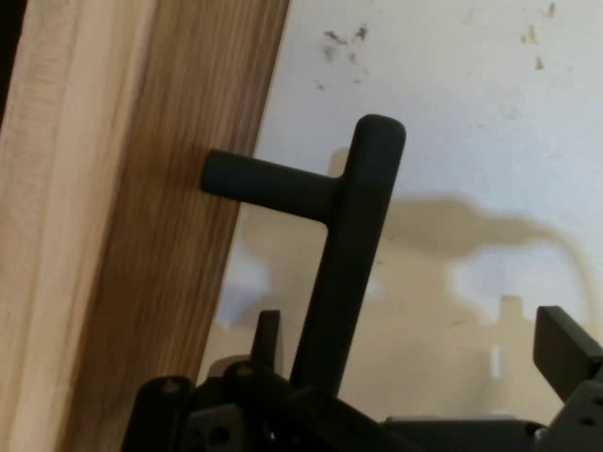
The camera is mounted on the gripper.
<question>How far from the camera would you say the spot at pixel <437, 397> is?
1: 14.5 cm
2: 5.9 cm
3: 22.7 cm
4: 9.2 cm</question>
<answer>3: 22.7 cm</answer>
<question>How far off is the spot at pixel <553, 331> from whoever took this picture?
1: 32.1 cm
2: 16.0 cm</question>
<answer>2: 16.0 cm</answer>
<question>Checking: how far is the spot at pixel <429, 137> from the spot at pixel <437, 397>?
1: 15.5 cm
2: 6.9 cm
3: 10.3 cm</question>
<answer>3: 10.3 cm</answer>
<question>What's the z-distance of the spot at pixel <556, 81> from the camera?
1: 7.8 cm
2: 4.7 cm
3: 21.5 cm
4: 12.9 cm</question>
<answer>3: 21.5 cm</answer>
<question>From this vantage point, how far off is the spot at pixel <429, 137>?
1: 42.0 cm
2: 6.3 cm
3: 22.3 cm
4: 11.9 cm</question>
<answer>3: 22.3 cm</answer>
